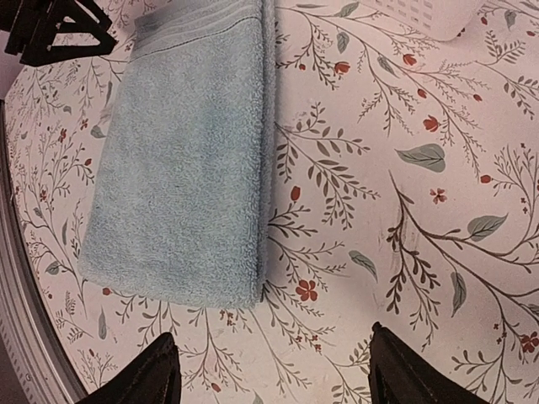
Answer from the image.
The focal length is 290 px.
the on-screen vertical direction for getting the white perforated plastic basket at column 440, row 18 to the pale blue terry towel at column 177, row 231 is down
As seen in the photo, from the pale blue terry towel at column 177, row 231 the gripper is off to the right.
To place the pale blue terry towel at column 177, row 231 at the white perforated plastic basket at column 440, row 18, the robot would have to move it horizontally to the right in the image.
